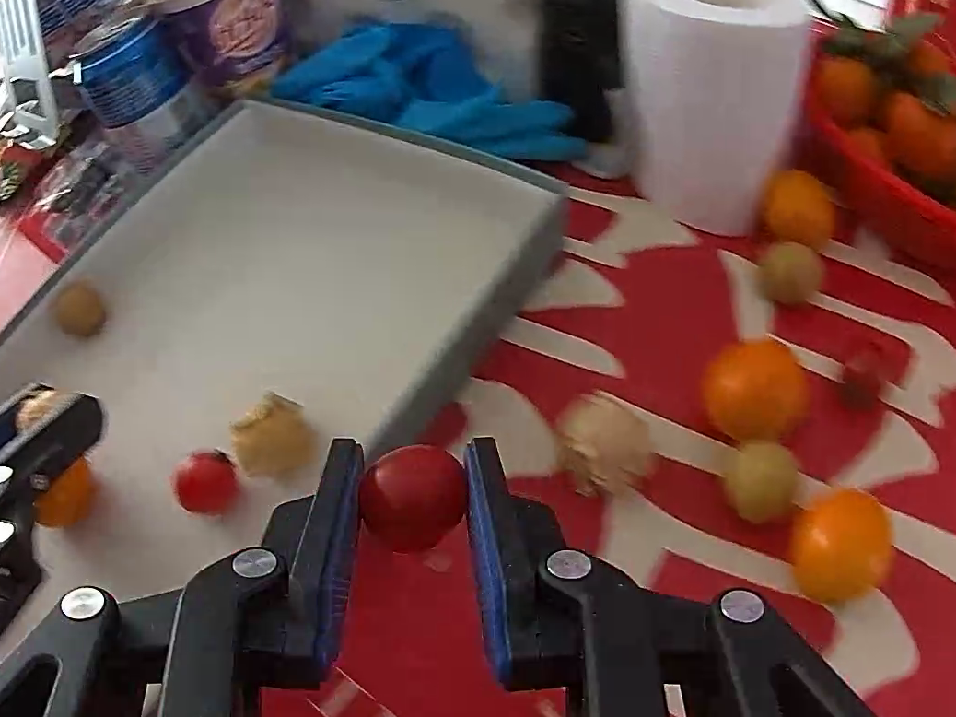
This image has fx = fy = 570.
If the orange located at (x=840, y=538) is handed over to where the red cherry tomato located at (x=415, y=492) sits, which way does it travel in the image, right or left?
left

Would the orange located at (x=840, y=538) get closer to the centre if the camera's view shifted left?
no

